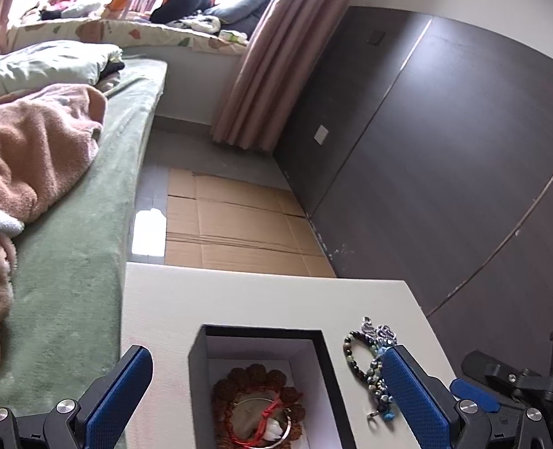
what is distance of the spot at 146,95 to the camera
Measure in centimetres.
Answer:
69 centimetres
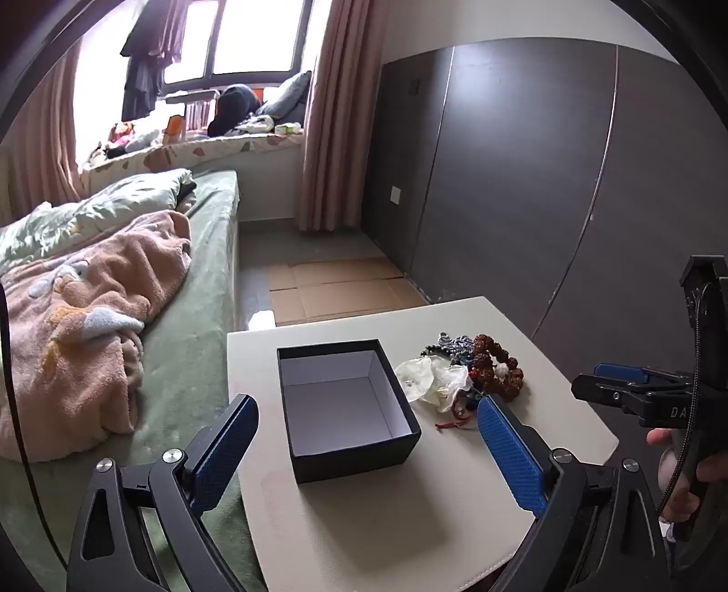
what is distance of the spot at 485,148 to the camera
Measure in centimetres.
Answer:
77 centimetres
